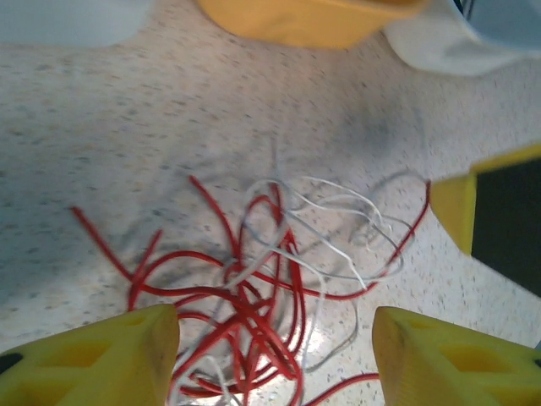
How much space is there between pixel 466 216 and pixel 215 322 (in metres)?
0.137

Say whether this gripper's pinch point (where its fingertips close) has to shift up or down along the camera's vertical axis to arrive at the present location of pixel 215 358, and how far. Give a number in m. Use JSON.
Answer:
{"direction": "down", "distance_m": 0.053}

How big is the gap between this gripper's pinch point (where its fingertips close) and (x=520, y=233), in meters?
0.097

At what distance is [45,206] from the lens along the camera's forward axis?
0.158 m

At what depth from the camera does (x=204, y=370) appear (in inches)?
7.06

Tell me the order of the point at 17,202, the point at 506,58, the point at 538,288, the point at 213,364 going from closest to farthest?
the point at 538,288 < the point at 17,202 < the point at 213,364 < the point at 506,58

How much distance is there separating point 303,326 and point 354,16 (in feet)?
0.618

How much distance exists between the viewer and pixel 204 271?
0.614 ft

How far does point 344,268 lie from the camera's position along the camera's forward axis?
230mm

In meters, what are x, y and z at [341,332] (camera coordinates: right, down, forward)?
(0.048, 0.088, 0.221)

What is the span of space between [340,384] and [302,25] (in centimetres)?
22.8

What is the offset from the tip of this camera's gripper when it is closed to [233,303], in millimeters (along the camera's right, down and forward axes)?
(-21, 20, 85)

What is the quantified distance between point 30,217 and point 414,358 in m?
0.170

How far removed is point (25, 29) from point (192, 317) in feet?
0.515

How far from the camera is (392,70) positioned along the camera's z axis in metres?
0.281

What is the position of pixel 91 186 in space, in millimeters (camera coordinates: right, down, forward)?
(-92, -8, 168)

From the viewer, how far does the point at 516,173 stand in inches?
4.59

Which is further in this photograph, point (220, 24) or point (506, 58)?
point (506, 58)

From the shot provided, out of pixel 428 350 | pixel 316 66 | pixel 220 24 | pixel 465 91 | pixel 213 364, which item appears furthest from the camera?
pixel 465 91

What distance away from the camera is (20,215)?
0.153 metres

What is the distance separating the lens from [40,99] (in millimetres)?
163

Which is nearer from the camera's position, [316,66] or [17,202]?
[17,202]

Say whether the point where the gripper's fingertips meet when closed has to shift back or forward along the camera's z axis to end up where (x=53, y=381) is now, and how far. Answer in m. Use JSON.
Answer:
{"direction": "back", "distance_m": 0.035}

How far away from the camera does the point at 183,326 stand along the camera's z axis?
0.178 meters

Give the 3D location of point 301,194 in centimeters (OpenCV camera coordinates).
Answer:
(2.1, -0.6, 22.3)

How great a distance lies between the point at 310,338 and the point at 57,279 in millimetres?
148

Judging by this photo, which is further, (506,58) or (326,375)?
(506,58)
